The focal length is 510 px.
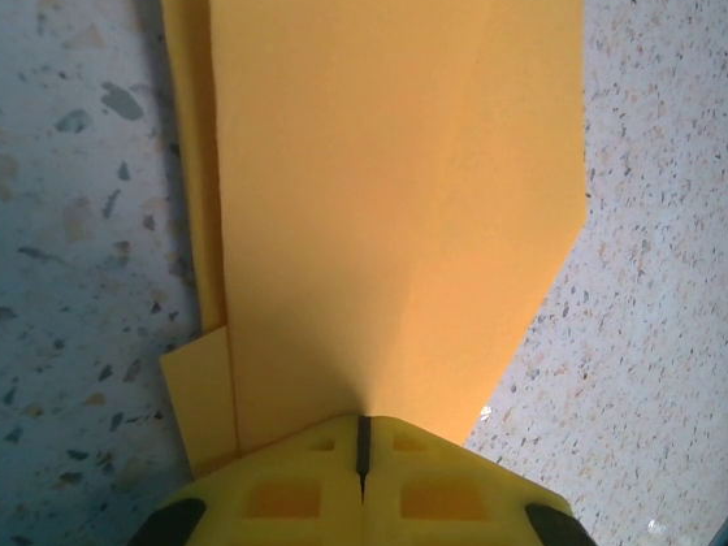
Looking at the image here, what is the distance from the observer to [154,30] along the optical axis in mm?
60

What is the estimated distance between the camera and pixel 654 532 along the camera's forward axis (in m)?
0.222

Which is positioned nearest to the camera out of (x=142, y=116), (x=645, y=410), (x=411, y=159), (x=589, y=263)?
(x=142, y=116)

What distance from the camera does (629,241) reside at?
148mm

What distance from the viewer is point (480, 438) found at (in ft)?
0.402

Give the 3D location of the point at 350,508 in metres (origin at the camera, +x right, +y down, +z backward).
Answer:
(-0.002, 0.029, -0.063)

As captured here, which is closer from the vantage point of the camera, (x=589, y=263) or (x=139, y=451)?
(x=139, y=451)

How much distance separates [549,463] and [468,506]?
0.291 ft

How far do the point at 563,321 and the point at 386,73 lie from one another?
87 millimetres

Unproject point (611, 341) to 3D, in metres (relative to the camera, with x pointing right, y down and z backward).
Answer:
(0.076, 0.021, -0.155)

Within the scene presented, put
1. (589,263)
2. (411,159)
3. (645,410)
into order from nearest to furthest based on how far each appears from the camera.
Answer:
(411,159)
(589,263)
(645,410)

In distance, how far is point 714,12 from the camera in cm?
15.1

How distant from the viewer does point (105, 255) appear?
6.2 centimetres

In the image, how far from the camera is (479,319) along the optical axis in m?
0.109

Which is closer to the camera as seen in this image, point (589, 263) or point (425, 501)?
point (425, 501)

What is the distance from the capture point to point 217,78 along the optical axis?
2.46 inches

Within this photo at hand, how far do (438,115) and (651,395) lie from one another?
0.152 m

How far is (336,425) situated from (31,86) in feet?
0.210

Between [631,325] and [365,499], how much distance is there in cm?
13.0

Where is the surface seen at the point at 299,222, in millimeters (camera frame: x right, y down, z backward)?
(-10, -7, -74)

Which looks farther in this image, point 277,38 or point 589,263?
point 589,263

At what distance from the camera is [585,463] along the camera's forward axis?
0.163 metres
